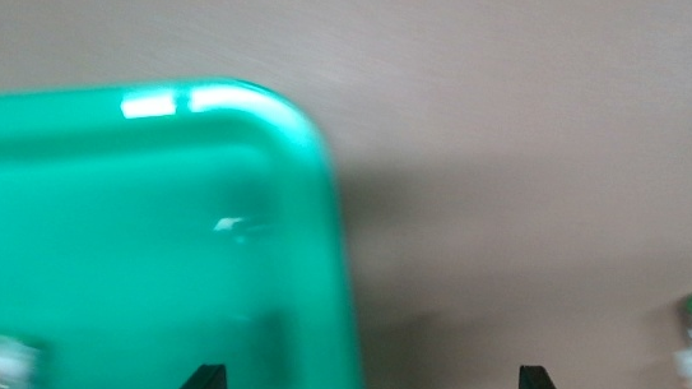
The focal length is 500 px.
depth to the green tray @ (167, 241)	20.6 cm.
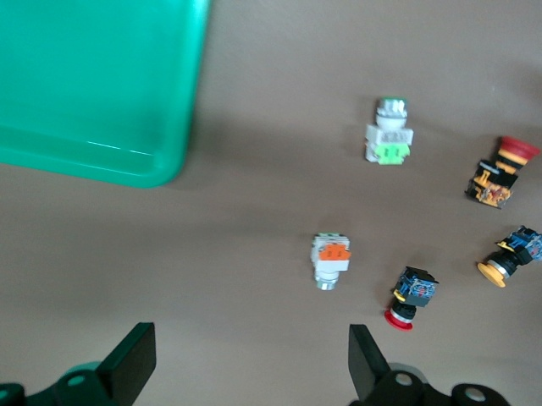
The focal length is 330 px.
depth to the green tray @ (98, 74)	28.3 cm.
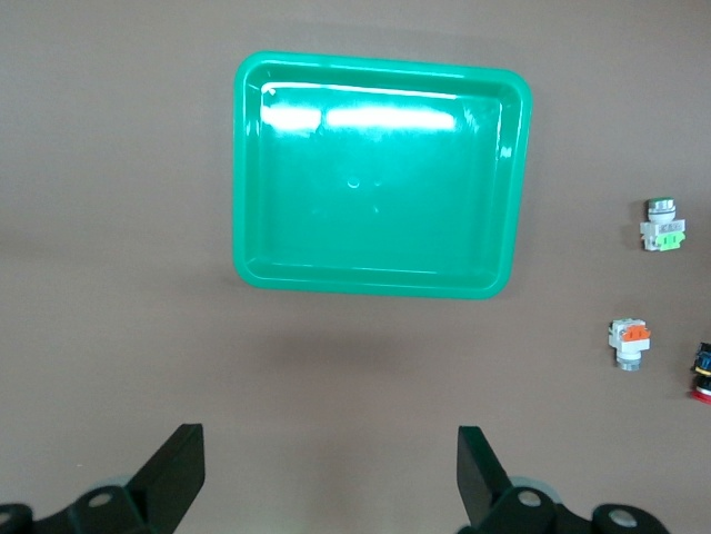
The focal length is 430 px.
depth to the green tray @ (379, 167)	51.3 cm.
